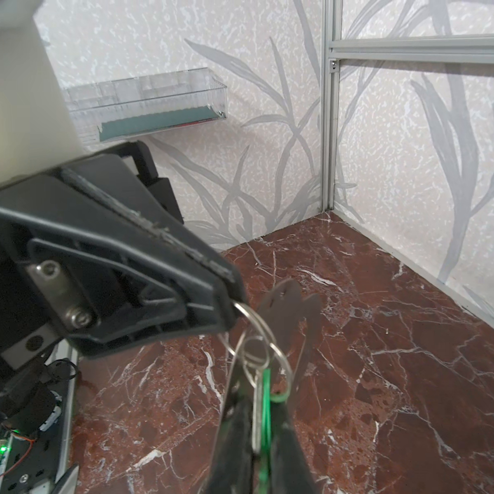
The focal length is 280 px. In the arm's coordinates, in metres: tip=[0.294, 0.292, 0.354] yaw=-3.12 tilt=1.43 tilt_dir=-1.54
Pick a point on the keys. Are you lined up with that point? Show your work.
Keys: at (265, 404)
Going straight down, the gripper lands at: (253, 407)
Error right in the picture: about 0.005 m
Error up in the picture: about -0.006 m
Picture right, in the arm's axes = (cos(yaw), sin(yaw)) = (cos(-3.12), sin(-3.12)) = (-1.000, -0.022)
Picture up, in the arm's axes = (-sin(yaw), cos(yaw)) = (0.022, -1.000)
Move = error right * picture right + error up * picture up = 0.005 * (-1.000, -0.022) + (-0.006) * (0.022, -1.000) = (-0.005, 0.006) m
Target = tip + move = (0.294, 0.292) + (-0.005, 0.006) = (0.289, 0.298) m
Length of the move = sqrt((-0.005)^2 + 0.006^2) = 0.008 m
Lined up (within 0.02 m)? 0.008 < 0.02, so yes
